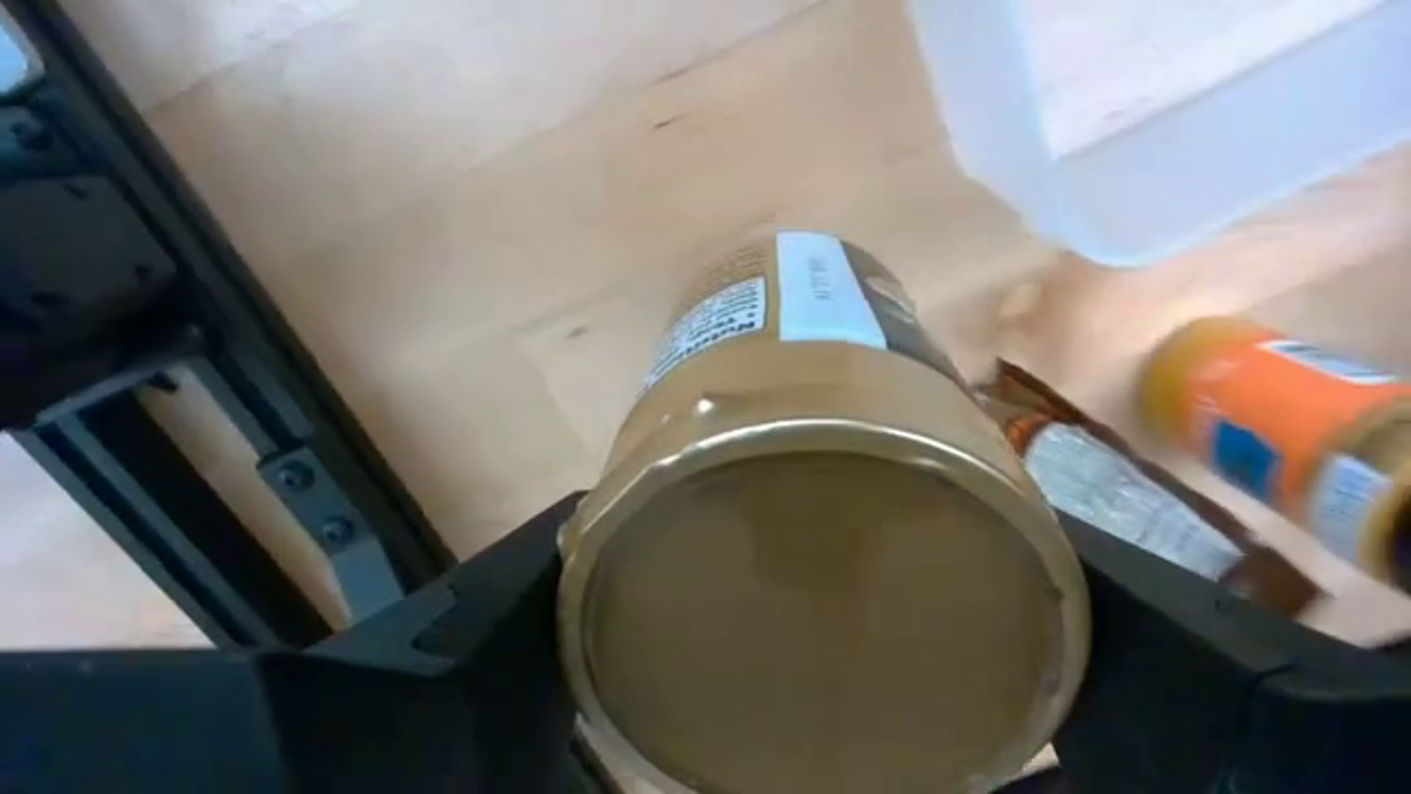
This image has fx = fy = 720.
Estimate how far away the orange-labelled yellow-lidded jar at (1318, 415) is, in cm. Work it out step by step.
Actual size: about 4.5 cm
Endpoints: (1261, 502), (1353, 362)
Apparent size = sqrt((1353 - 1261)^2 + (502 - 362)^2) = 168 px
Distance from the camera = focal length * actual size / apparent size = 720 * 4.5 / 168 = 19.3 cm
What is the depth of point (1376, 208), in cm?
22.9
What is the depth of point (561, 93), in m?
0.19
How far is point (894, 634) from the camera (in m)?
0.08
